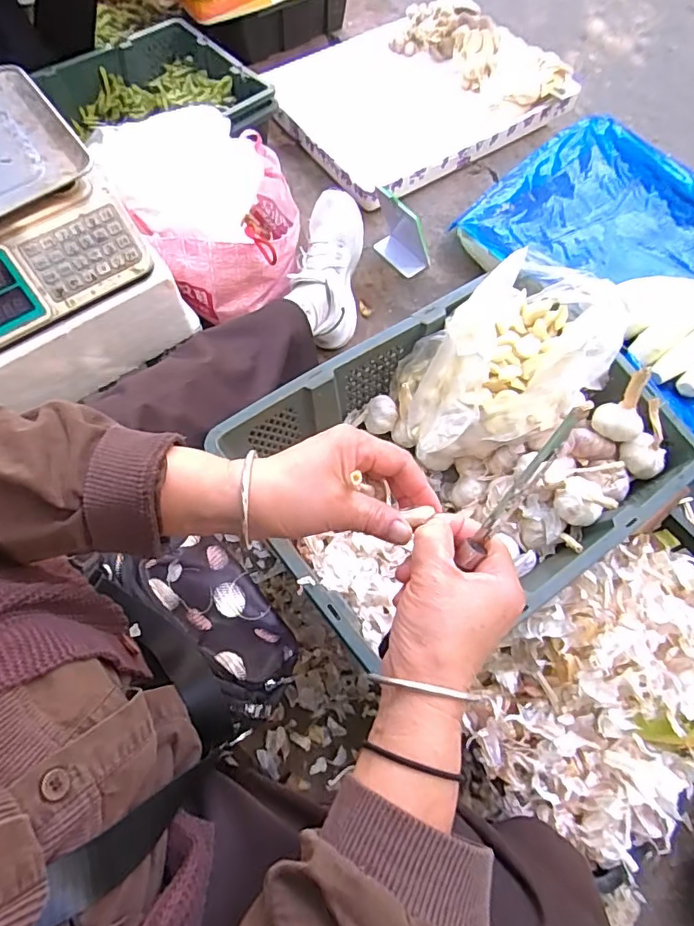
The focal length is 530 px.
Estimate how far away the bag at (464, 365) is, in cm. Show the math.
Endpoints: (422, 464), (606, 280)
Physical size ≈ 31.0 cm
Size in the image = √((606 - 422)² + (464 - 280)²) = 260 px
Distance from the camera = focal length · physical size / size in the image = 530 · 31.0 / 260 = 63.2 cm
